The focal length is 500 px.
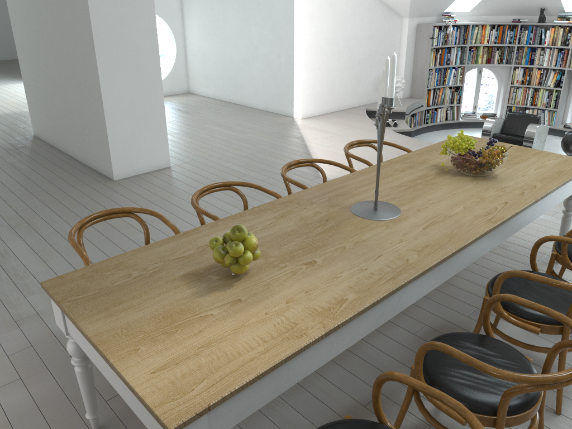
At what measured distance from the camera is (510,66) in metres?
9.67

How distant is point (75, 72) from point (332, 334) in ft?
15.7

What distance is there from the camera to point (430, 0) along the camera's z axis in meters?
8.59

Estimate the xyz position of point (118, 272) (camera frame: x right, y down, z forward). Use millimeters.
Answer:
(-704, 307, 2077)

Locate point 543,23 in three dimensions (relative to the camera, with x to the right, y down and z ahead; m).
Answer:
(4.79, -3.27, 9.21)

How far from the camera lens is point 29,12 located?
5995 millimetres

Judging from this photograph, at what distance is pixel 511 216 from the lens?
8.52 feet

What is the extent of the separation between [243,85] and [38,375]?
700cm

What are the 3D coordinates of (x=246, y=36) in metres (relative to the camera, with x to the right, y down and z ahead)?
(-0.68, -2.82, 8.54)

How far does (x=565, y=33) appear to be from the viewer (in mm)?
9065

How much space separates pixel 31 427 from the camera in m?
2.33

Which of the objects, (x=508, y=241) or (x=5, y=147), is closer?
(x=508, y=241)

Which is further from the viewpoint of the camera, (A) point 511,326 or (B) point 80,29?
(B) point 80,29

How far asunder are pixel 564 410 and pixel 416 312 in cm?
96

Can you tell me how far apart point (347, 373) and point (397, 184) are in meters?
1.15

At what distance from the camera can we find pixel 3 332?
2985 mm

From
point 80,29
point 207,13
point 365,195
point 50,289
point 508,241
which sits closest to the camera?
point 50,289

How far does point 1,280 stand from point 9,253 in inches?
16.8

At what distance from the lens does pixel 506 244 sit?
13.1 feet

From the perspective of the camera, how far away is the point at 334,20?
797 cm

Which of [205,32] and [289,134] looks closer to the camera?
[289,134]

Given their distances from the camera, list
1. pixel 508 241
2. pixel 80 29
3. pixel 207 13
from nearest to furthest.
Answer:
pixel 508 241 < pixel 80 29 < pixel 207 13

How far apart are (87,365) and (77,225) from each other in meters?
0.84
